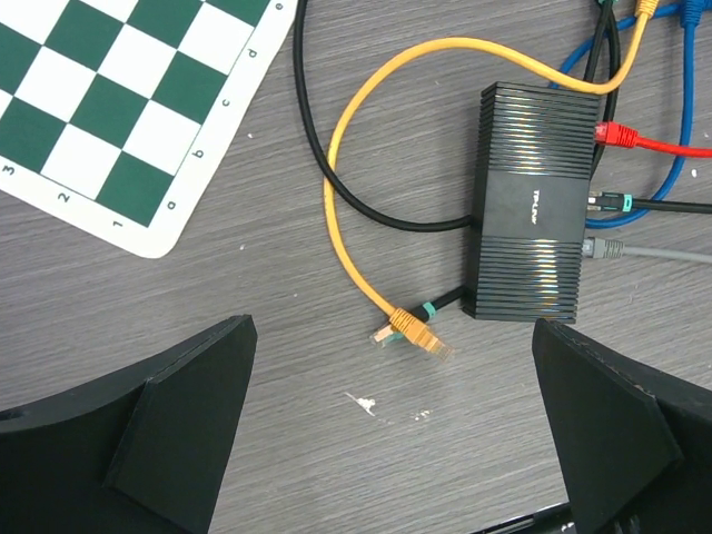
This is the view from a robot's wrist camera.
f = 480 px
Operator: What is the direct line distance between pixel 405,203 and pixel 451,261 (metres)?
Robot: Around 0.049 m, point to point.
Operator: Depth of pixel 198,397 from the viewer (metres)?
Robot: Roughly 0.112 m.
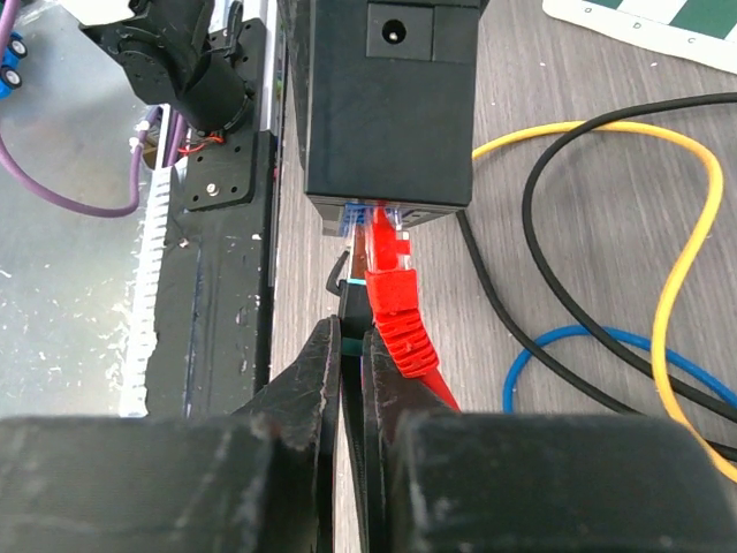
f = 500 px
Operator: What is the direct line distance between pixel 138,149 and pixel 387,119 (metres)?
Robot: Around 0.473 m, point to point.
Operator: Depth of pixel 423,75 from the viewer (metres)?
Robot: Roughly 0.083 m.
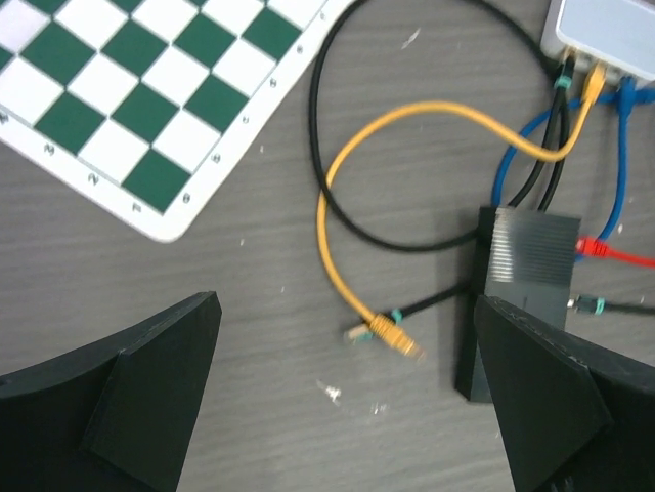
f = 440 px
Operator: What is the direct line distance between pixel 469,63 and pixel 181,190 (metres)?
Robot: Around 0.258 m, point to point.
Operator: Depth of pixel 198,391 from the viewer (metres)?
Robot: Roughly 0.132 m.
